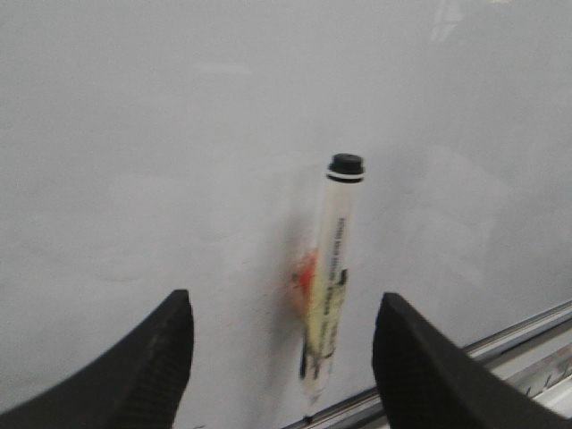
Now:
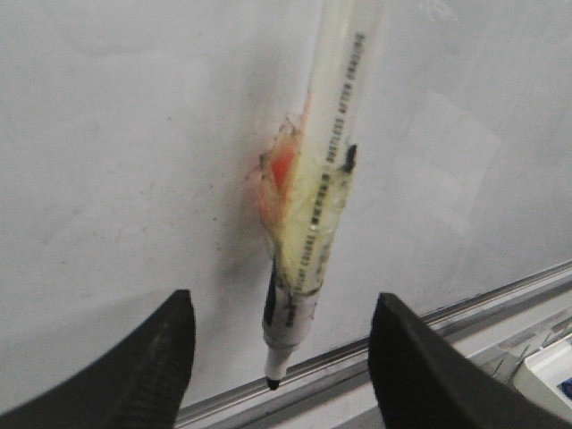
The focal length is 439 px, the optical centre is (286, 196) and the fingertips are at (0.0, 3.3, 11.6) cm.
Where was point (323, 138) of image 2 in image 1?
[327, 268]
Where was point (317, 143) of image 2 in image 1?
[324, 270]
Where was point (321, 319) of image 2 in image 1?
[337, 374]
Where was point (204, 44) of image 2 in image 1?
[262, 223]
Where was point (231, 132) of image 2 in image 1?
[276, 263]
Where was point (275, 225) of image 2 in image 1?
[303, 316]
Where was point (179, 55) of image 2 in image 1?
[250, 231]
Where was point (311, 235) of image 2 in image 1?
[325, 321]
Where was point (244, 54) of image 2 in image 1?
[283, 224]
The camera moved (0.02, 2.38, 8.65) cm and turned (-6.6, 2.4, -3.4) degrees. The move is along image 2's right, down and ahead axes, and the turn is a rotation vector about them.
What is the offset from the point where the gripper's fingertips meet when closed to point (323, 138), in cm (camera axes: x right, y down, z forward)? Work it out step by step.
Match in image 1: (327, 268)
Lens distortion: small
Corrected for the turn = (327, 268) rotated by (6.6, -2.4, 3.4) degrees = (305, 218)
Parallax in y = 218 - 138 = 80 px
Pixels from centre = 218 - 196 = 22 px
Depth = (focal length * move down - pixels from centre * move ahead) / parallax = (439 * 2.38 - 22 * 8.65) / 80 = (1044.82 - 190.3) / 80 = 854.52 / 80 = 10.7 cm
Right of the camera = (x - centre x) * depth / focal length = (323 - 286) * 10.7 / 439 = 0.9 cm
Down from the camera = (y - centre y) * depth / focal length = (138 - 196) * 10.7 / 439 = -1.4 cm
From the fingertips = (right, down, depth) - fingertips = (0.9, -1.4, 10.7) - (0.0, 3.3, 11.6) = (0.9, -4.7, -0.9) cm
Is that point where the fingertips would close? no
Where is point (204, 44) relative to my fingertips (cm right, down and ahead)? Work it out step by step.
Match in image 1: (262, 223)
Lens distortion: small
Corrected for the turn = (262, 223) rotated by (6.6, -2.4, 3.4) degrees = (243, 170)
Parallax in y = 170 - 44 = 126 px
Pixels from centre = 170 - 196 = -26 px
Depth = (focal length * move down - pixels from centre * move ahead) / parallax = (439 * 2.38 - (-26) * 8.65) / 126 = (1044.82 - (-224.9)) / 126 = 1269.72 / 126 = 10.1 cm
Right of the camera = (x - centre x) * depth / focal length = (204 - 286) * 10.1 / 439 = -1.9 cm
Down from the camera = (y - centre y) * depth / focal length = (44 - 196) * 10.1 / 439 = -3.5 cm
From the fingertips = (right, down, depth) - fingertips = (-1.9, -3.5, 10.1) - (0.0, 3.3, 11.6) = (-1.9, -6.8, -1.5) cm
Is that point where the fingertips would close? no
